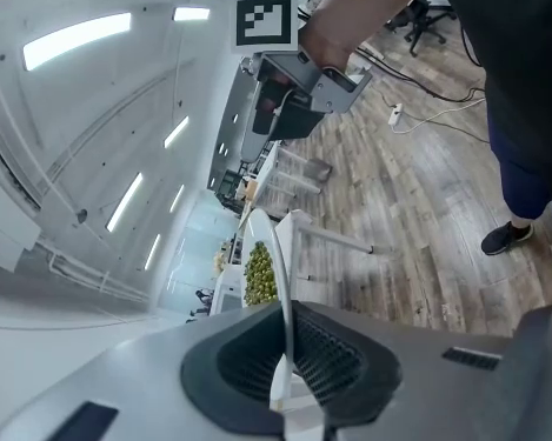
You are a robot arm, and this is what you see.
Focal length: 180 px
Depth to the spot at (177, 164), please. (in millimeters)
5423mm
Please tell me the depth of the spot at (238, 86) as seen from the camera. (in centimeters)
400.7cm
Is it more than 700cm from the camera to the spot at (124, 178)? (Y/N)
N
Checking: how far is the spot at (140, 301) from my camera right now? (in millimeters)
4213mm
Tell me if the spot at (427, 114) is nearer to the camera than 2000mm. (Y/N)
Y
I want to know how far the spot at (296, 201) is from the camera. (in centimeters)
296.8cm
